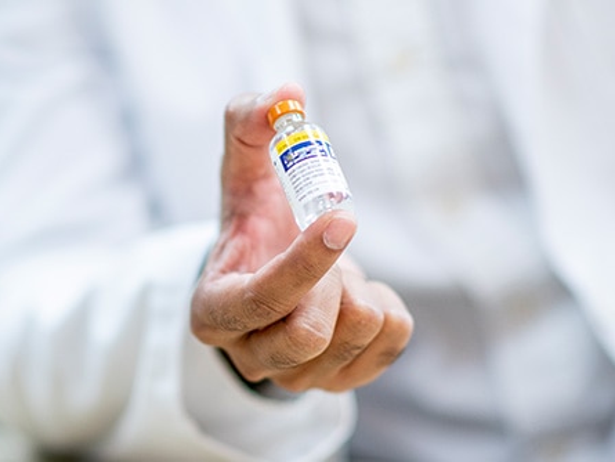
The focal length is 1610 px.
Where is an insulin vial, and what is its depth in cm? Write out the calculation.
Pixel: (306, 165)
Edge pixels: (279, 101), (324, 213)
Apparent size = √((324 − 279)² + (213 − 101)²) = 121 px
Real size ≈ 4.5 cm
Distance from the camera = focal length × real size / apparent size = 1610 × 4.5 / 121 = 59.9 cm
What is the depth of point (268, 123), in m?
0.63
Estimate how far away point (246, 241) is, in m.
0.67
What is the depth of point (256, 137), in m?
0.64
